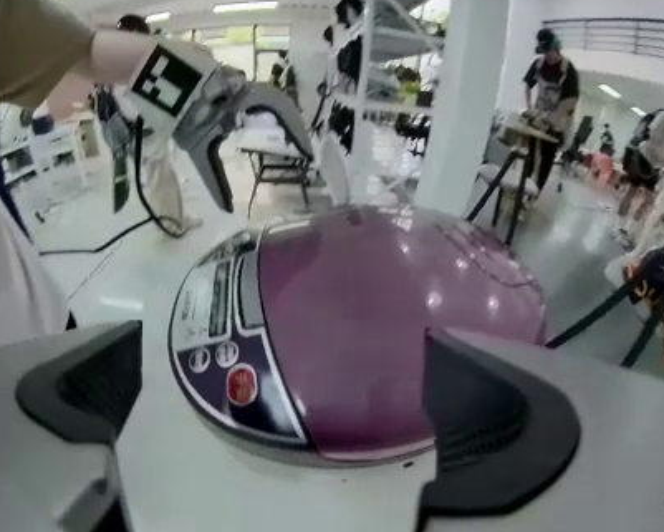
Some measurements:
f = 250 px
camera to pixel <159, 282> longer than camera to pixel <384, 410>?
yes
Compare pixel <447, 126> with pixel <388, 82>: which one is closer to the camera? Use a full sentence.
Of pixel <447, 126> and pixel <388, 82>, nearest the camera position is pixel <447, 126>.
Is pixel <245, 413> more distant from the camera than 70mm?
yes
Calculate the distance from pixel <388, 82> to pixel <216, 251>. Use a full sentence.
Pixel <388, 82> and pixel <216, 251> are 1927mm apart.
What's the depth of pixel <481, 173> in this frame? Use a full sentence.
From the lens, pixel <481, 173> is about 1401mm away.
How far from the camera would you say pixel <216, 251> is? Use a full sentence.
In this image, the depth of pixel <216, 251> is roughly 238mm.
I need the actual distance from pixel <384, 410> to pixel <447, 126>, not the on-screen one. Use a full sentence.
The estimated distance from pixel <447, 126> to pixel <384, 410> is 1375mm.
